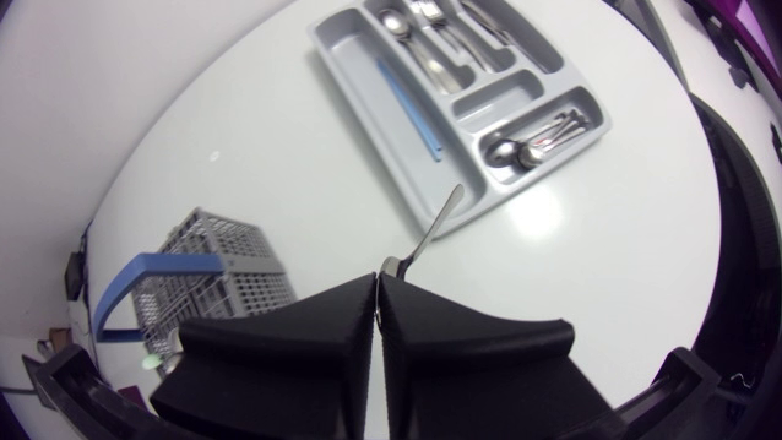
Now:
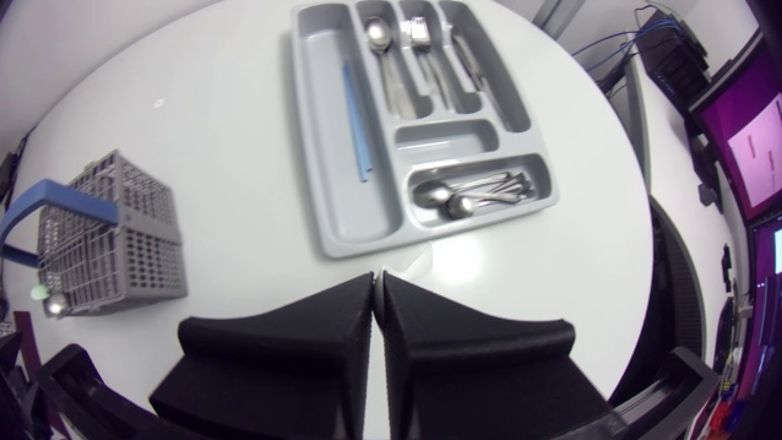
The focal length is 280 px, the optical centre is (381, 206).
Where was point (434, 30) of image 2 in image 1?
[442, 2]
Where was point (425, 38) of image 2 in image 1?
[438, 13]
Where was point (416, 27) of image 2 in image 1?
[425, 6]
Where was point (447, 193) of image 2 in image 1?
[513, 147]
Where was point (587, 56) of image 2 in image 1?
out of view
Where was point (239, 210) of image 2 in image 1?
[332, 223]
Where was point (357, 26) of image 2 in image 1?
[374, 23]
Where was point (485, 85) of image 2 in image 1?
[509, 37]
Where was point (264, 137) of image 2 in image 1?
[331, 151]
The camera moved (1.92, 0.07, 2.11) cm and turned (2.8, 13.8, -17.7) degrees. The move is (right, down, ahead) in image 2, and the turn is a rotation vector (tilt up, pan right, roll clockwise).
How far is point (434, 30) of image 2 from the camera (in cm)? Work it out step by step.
Same point in image 1: (442, 2)
Lens distortion: too large to triangulate
Depth by eye ≈ 36.1 cm
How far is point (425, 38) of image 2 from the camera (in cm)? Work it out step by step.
Same point in image 1: (438, 13)
Lens distortion: too large to triangulate
Depth by eye ≈ 37.5 cm
